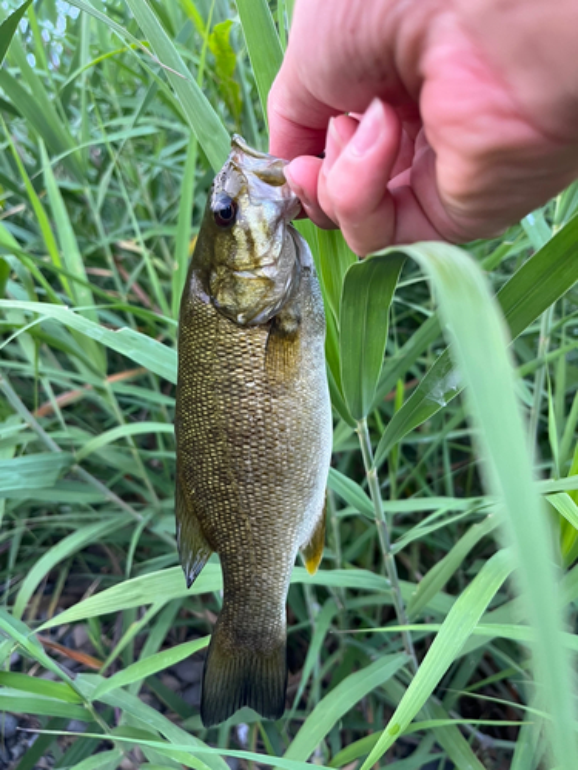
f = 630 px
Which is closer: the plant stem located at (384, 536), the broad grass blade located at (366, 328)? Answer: I'd say the broad grass blade.
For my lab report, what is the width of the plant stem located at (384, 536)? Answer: Probably around 0.4 cm.
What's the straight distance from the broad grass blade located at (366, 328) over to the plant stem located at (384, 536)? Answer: The distance is about 9.8 cm.
